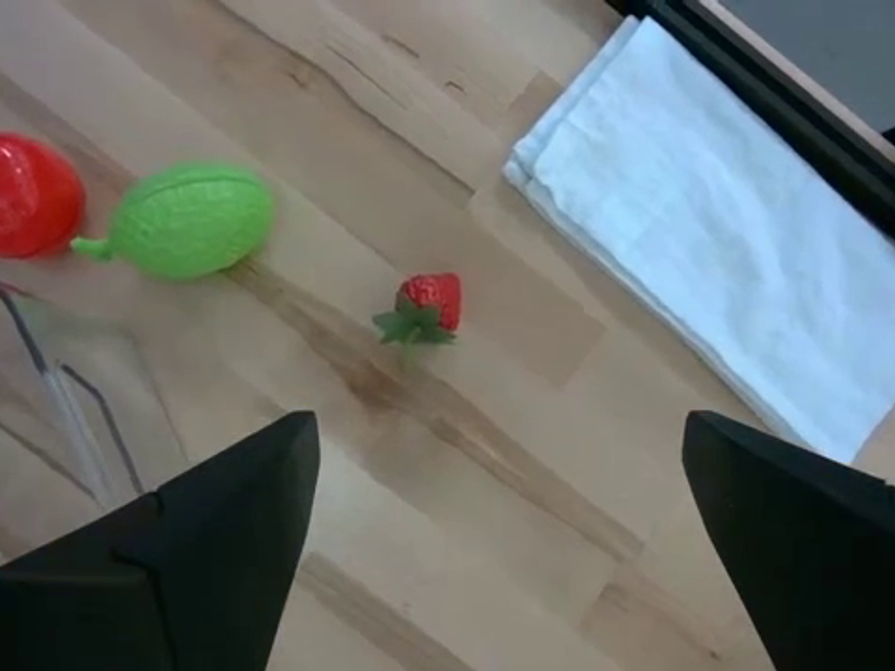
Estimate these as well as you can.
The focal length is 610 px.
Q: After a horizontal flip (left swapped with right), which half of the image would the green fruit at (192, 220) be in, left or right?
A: Right
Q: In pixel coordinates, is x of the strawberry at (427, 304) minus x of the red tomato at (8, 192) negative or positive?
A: Positive
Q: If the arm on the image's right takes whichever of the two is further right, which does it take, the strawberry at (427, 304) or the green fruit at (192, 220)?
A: The strawberry
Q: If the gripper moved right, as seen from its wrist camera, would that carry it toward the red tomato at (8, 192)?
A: No
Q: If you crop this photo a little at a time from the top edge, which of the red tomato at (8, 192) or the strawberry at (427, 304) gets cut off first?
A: The red tomato
